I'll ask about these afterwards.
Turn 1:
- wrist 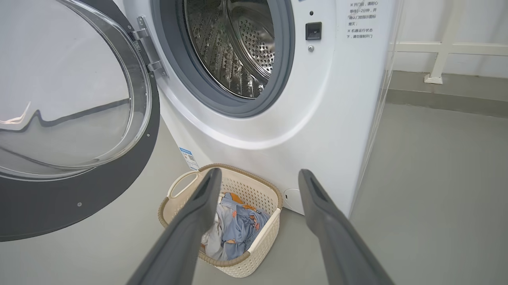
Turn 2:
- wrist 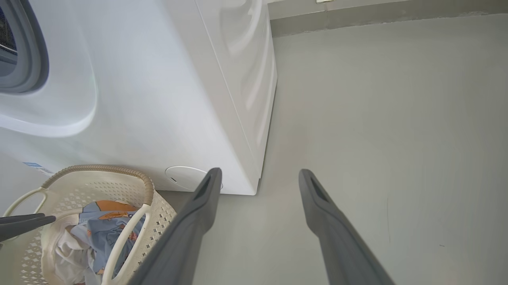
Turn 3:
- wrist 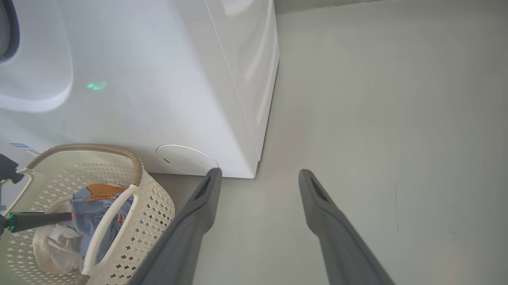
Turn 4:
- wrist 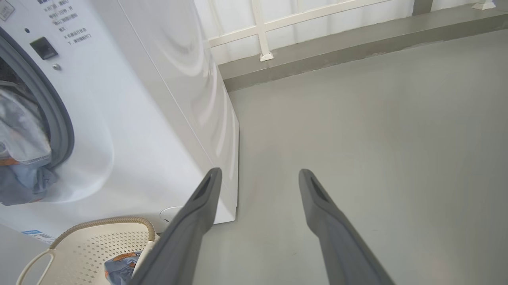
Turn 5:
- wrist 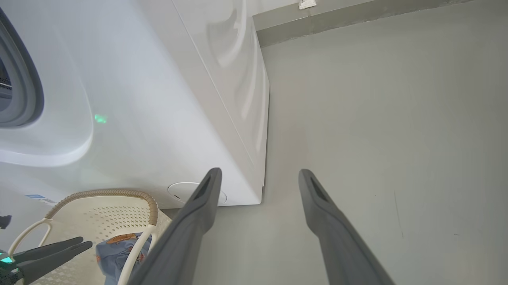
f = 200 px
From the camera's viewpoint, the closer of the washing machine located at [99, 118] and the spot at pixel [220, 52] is the washing machine located at [99, 118].
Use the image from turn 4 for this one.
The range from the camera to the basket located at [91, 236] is 45.2 cm.
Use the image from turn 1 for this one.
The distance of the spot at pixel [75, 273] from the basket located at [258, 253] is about 54.0 cm.
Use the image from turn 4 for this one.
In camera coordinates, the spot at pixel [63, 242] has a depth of 42.7 cm.
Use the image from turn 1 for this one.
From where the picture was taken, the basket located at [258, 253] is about 37.4 cm away.
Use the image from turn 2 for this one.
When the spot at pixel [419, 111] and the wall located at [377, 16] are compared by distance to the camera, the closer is the spot at pixel [419, 111].
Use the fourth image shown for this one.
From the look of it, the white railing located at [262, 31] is 93.0 cm from the camera.
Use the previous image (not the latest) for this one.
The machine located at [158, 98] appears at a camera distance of 26.3 cm.
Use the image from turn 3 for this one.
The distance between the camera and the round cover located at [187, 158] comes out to 32.0 cm.
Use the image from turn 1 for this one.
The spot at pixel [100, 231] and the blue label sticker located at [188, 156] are 36.0 cm apart.
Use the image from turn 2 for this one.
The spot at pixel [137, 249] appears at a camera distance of 26.3 cm.
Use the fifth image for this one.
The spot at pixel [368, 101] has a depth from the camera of 48.1 cm.
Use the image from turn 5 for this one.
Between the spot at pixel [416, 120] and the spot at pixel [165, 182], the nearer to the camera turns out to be the spot at pixel [165, 182].
